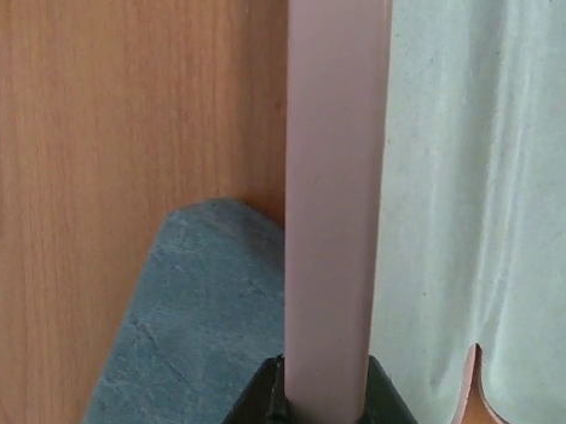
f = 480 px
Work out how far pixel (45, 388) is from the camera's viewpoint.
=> The estimated depth of pixel (45, 388) from the camera is 22.8 centimetres.
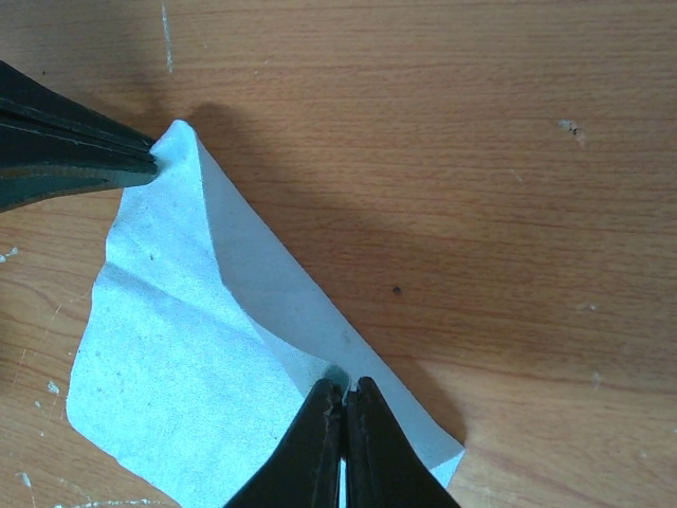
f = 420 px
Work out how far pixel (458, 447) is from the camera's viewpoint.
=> The estimated depth of pixel (458, 447) from the camera is 11.9 centimetres.
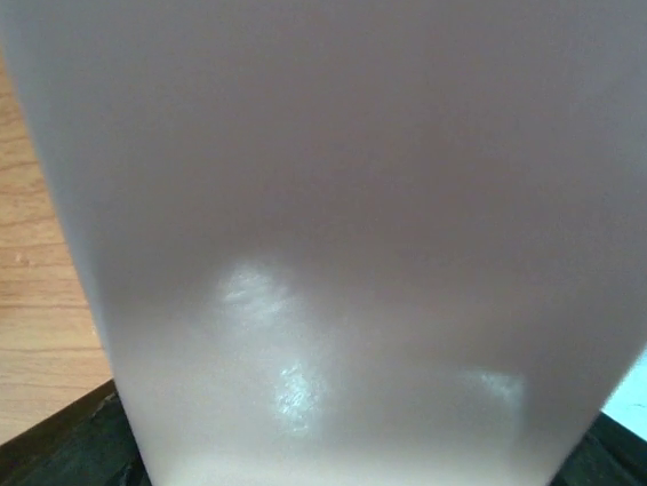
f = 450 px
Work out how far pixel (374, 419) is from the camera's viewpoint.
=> The estimated depth of pixel (374, 419) from the camera is 7.2 centimetres.
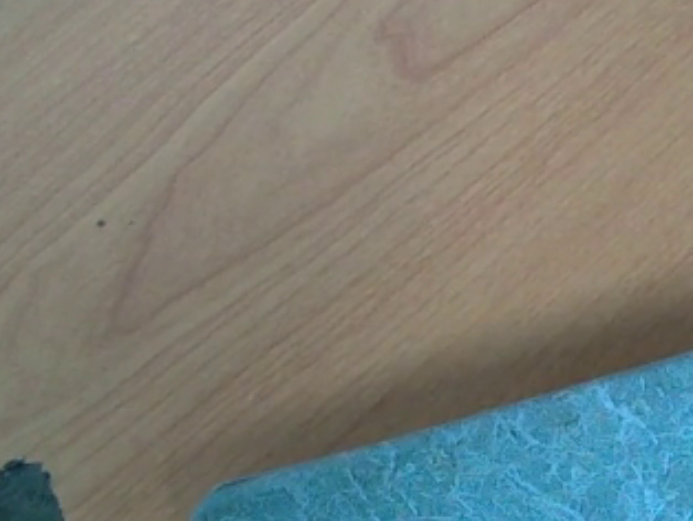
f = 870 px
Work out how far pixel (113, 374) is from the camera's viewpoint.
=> The estimated depth of pixel (113, 374) from the camera is 23.6 centimetres.
